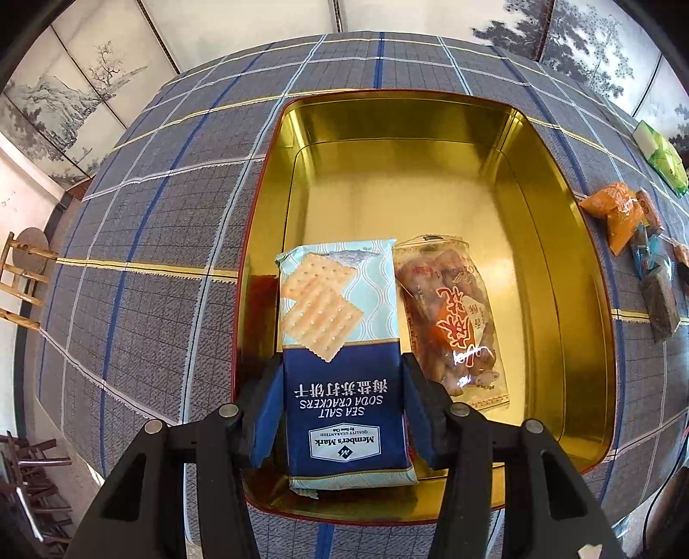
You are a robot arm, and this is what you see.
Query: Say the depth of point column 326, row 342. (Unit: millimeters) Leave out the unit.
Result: 111
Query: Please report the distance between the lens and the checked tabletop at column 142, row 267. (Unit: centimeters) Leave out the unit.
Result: 17.9
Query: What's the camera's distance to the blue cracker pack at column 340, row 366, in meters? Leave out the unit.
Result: 0.107
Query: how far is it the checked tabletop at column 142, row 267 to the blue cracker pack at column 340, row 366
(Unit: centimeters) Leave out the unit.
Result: 19.2
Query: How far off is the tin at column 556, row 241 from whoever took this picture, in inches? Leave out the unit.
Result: 5.0
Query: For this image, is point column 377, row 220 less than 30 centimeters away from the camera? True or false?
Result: True
